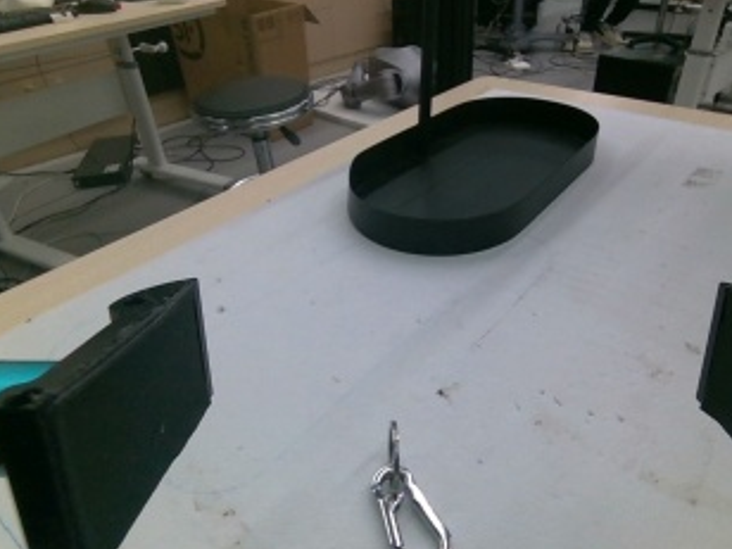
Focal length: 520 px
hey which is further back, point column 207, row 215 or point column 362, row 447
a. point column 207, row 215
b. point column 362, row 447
a
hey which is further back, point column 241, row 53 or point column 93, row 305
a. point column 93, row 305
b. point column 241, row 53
b
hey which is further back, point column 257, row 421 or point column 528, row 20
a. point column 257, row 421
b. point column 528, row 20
b
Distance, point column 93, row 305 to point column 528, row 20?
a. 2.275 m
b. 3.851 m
b
